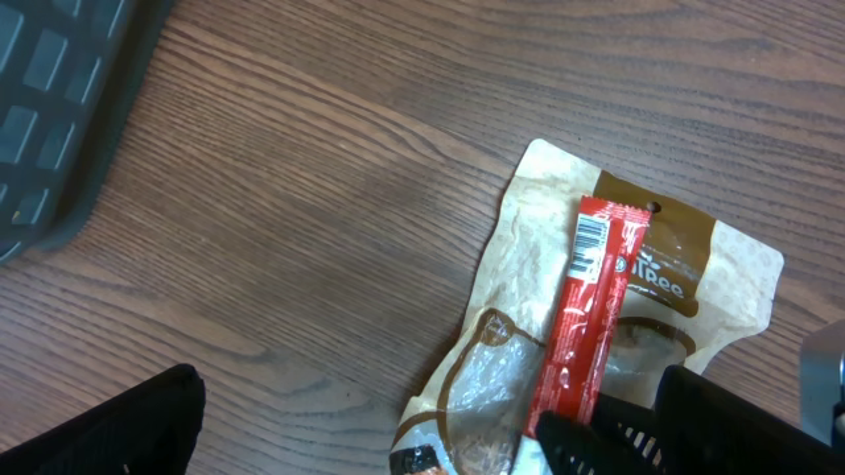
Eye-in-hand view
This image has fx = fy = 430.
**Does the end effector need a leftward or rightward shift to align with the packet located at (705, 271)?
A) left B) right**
B

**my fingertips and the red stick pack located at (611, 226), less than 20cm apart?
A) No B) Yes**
B

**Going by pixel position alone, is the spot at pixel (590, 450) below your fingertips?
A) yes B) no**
A

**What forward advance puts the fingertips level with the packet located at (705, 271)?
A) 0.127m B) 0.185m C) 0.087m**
A

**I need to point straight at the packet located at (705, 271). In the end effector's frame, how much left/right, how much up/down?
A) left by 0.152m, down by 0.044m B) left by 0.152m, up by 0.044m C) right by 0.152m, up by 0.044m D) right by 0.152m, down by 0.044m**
D

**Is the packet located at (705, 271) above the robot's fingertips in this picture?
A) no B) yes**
B

